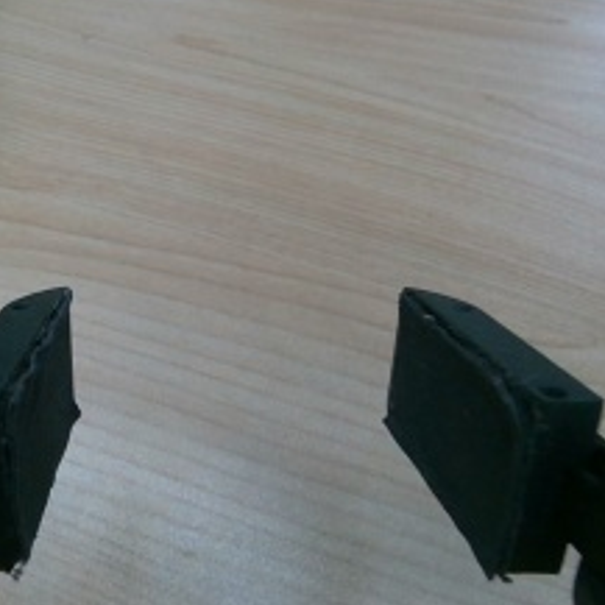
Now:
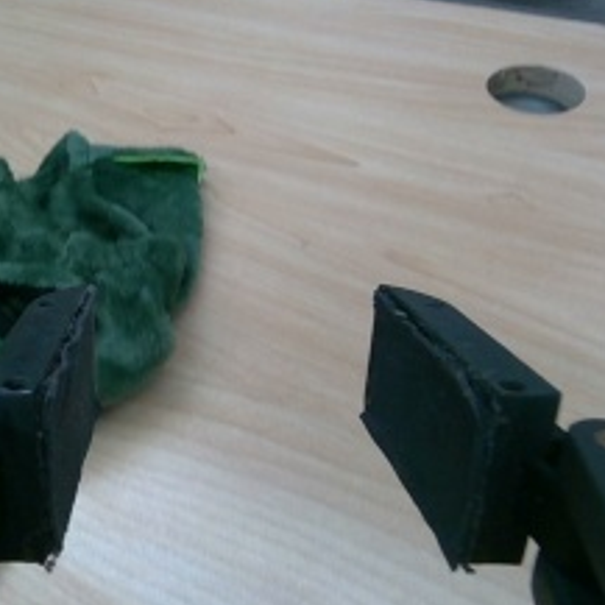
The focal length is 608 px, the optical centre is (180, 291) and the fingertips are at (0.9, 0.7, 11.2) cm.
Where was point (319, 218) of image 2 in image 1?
[103, 12]
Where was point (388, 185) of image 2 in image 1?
out of view
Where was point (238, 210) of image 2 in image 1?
[10, 13]
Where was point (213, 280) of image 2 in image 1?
out of view
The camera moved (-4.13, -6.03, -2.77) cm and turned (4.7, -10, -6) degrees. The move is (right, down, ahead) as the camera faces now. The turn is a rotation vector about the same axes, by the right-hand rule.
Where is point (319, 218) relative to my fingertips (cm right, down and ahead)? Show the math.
Same point in image 1: (103, 12)
Lens distortion: small
With the camera's turn undone = (103, 12) rotated by (-4.7, 10, 6) degrees = (236, 70)
Disparity in y = 70 - 218 = -148 px
Pixels from centre = 70 - 291 = -221 px
Depth = (focal length * move down - pixels from centre * move ahead) / disparity = (608 * (-6.03) - (-221) * (-2.77)) / (-148) = (-3666.24 - 612.17) / (-148) = -4278.41 / (-148) = 28.9 cm
Right of the camera = (x - centre x) * depth / focal length = (319 - 180) * 28.9 / 608 = 6.6 cm
Down from the camera = (y - centre y) * depth / focal length = (218 - 291) * 28.9 / 608 = -3.5 cm
From the fingertips = (right, down, depth) - fingertips = (6.6, -3.5, 28.9) - (0.9, 0.7, 11.2) = (5.7, -4.2, 17.7) cm
Between the fingers? no
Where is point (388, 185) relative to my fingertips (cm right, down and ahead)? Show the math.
Same point in image 1: out of view, so can't triangulate
Depth ≈ 29.6 cm
Right of the camera = (x - centre x) * depth / focal length = (388 - 180) * 29.6 / 608 = 10.1 cm
Down from the camera = (y - centre y) * depth / focal length = (185 - 291) * 29.6 / 608 = -5.2 cm
From the fingertips = (right, down, depth) - fingertips = (10.1, -5.2, 29.6) - (0.9, 0.7, 11.2) = (9.2, -5.9, 18.4) cm
Between the fingers? no
